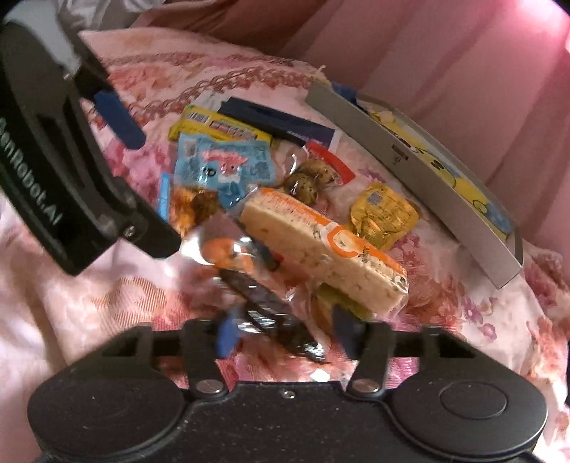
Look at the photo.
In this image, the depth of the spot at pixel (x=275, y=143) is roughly 276 mm.
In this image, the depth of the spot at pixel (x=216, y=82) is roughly 291 mm.
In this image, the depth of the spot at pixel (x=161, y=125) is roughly 234 mm.
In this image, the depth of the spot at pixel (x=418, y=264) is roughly 228 mm.
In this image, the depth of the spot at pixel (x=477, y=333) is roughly 209 mm.
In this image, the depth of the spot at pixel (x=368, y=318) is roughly 182 mm.
